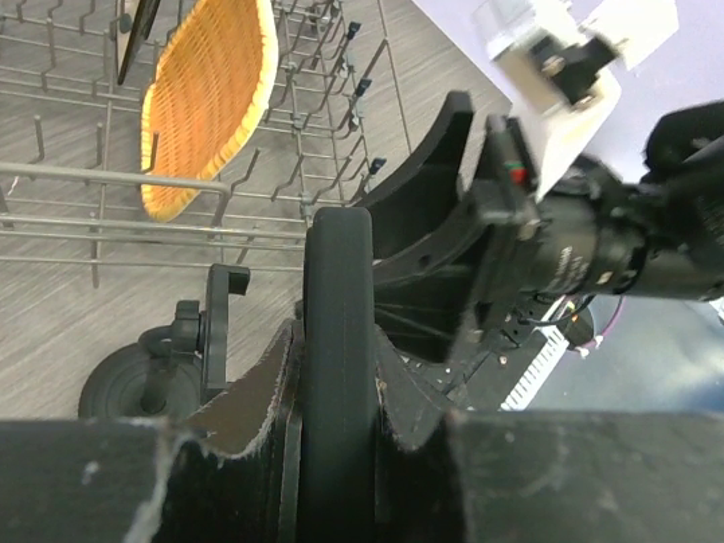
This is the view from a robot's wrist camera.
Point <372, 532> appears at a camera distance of 3 inches.
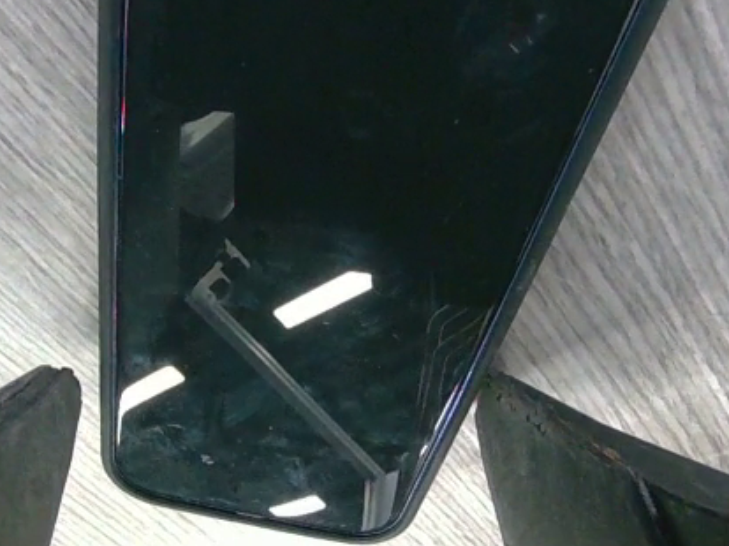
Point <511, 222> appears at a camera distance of 5 inches.
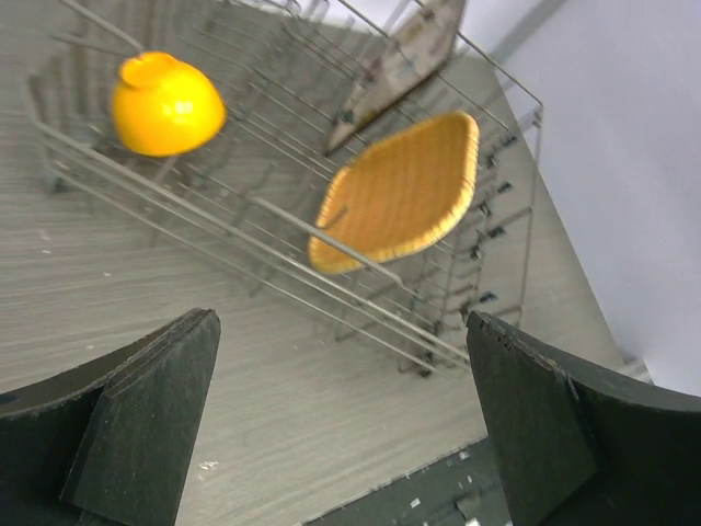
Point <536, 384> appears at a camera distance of 4 inches.
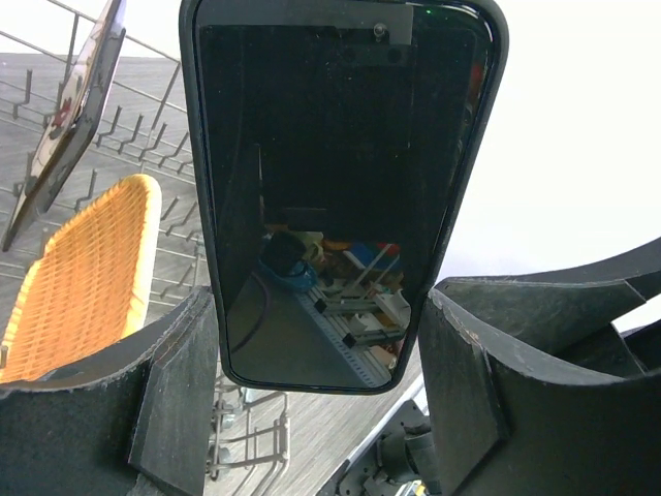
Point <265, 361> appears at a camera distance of 6 inches.
